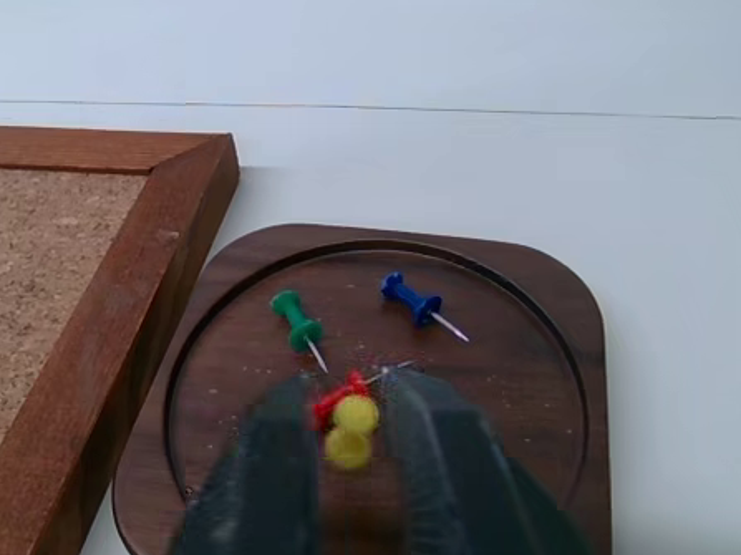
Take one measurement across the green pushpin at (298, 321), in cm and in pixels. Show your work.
Actual size ~ 1.9 cm
Edge pixels: (284, 290), (320, 367)
Size in the image = sqrt((320 - 284)**2 + (367 - 290)**2) = 85 px
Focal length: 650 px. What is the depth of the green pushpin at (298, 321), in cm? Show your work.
Depth = focal length * actual size / size in the image = 650 * 1.9 / 85 = 14.5 cm
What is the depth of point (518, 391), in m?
0.128
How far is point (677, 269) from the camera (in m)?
0.161
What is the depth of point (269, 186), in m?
0.195
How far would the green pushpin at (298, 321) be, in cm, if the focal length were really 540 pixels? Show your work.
Depth = focal length * actual size / size in the image = 540 * 1.9 / 85 = 12.1 cm
